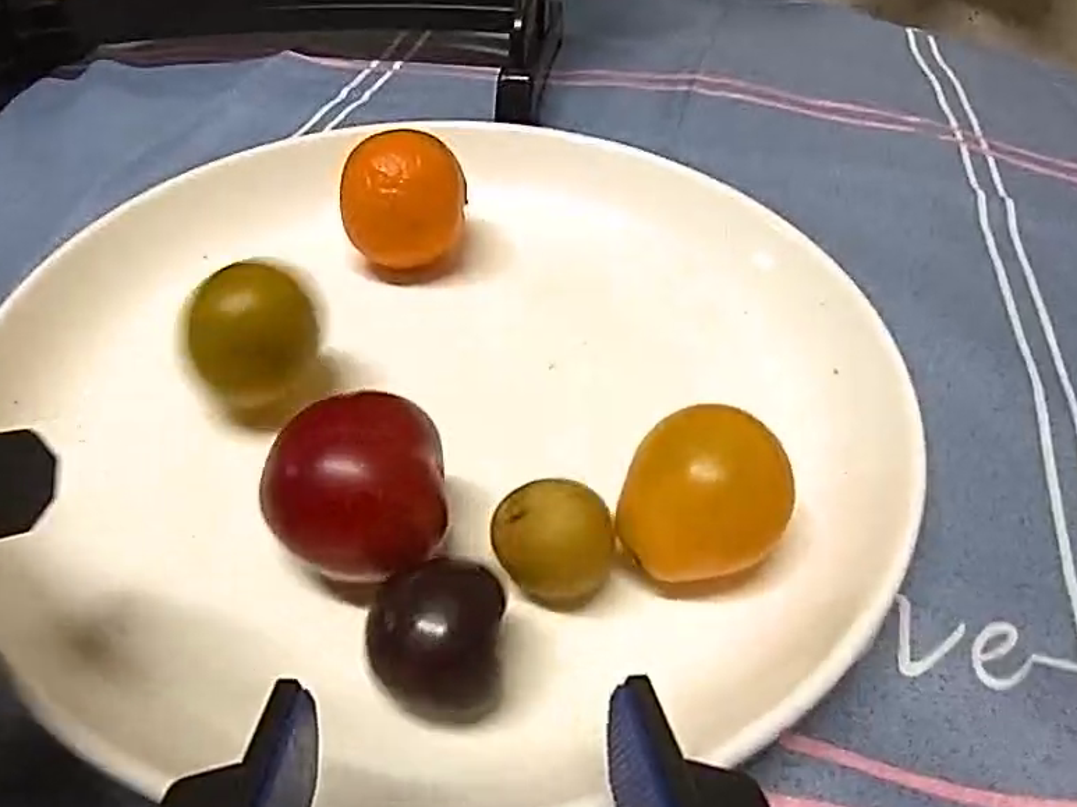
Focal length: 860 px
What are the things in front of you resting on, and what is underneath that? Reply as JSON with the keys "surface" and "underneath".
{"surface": "white plate", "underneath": "blue cloth with white and pink lines"}
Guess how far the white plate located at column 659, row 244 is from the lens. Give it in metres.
0.268 m, roughly.
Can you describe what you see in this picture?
Six small round fruits or tomatoes in orange, green, red, yellow-orange and dark purple sit on a white plate on a blue cloth, with open gripper jaws at the bottom edge.
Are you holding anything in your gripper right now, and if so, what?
No, nothing
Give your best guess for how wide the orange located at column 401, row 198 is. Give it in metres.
Approximately 0.040 m.
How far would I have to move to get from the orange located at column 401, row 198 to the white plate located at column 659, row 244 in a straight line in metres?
Approximately 0.085 m.
